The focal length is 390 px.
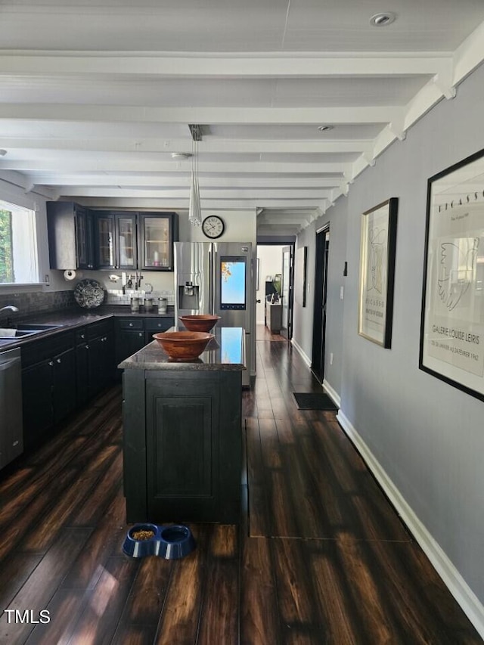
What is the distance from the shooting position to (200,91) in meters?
2.23

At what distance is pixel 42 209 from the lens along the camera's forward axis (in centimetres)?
470

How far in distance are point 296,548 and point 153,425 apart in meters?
1.00

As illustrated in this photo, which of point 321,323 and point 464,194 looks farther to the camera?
point 321,323

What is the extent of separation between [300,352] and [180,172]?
14.4 ft

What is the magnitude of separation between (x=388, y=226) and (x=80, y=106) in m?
2.12

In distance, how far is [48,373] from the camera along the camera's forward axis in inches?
131

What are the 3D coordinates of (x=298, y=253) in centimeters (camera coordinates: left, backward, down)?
(-111, -776, -136)

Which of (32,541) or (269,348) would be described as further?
(269,348)

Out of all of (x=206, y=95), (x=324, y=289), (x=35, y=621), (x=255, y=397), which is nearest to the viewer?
(x=35, y=621)

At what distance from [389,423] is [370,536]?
74 cm

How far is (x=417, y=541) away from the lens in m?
2.12

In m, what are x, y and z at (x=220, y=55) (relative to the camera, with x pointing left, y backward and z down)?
(0.10, -1.86, -1.27)

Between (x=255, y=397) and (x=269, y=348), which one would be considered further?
(x=269, y=348)

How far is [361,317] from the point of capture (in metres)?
3.23

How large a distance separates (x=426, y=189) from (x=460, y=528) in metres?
1.68

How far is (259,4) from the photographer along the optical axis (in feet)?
4.98

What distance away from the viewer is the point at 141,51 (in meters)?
1.85

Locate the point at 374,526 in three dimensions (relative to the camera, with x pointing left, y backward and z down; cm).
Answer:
(-77, -227, 118)

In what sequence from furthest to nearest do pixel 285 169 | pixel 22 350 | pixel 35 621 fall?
pixel 285 169 → pixel 22 350 → pixel 35 621

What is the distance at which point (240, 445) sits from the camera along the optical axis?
7.29 ft

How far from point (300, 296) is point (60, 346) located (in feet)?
15.3

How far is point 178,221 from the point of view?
5.70 m
